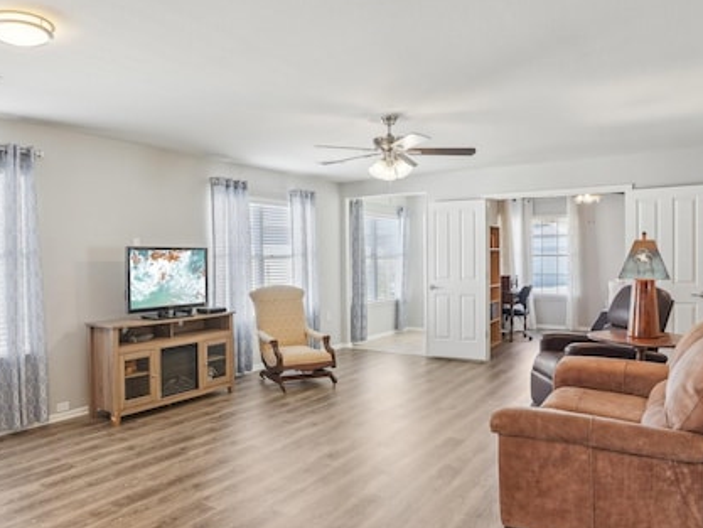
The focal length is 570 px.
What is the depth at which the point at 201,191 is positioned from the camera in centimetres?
612

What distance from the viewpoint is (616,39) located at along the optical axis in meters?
3.18

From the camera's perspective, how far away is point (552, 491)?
274 cm

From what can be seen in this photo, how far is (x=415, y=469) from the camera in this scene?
373 cm

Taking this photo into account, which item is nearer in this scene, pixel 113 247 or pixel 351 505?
pixel 351 505

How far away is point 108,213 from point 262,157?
1.86 meters

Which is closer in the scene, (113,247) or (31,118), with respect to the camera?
(31,118)

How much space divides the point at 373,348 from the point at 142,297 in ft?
13.4

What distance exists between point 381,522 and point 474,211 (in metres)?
5.02

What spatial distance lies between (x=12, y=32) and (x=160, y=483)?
260 cm

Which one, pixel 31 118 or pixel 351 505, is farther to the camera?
pixel 31 118

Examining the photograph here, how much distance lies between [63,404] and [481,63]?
4192 millimetres

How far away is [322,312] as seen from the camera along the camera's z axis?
811cm

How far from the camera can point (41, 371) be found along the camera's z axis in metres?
4.42

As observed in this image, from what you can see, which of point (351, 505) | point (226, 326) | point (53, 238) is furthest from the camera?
point (226, 326)

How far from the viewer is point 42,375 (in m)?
4.43

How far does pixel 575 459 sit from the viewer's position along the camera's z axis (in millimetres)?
2689

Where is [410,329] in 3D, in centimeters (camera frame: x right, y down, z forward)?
(99, 114, 1020)

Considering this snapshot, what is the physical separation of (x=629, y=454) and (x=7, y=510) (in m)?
3.12

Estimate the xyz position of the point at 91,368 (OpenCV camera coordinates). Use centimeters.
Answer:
(-229, 92, 485)

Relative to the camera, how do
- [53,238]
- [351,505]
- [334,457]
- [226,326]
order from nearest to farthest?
[351,505]
[334,457]
[53,238]
[226,326]

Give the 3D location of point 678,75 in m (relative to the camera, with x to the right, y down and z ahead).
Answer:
(2.04, -1.19, 3.86)

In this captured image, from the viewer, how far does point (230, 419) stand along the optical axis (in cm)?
480
